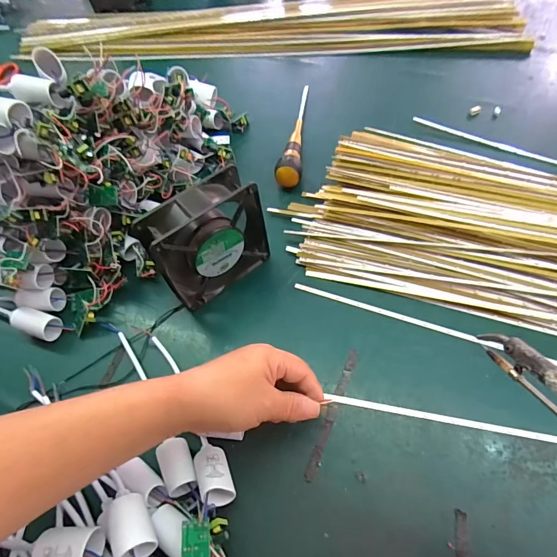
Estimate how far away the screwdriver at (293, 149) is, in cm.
54.3
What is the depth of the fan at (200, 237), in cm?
39.0
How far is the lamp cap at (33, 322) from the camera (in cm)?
40.6
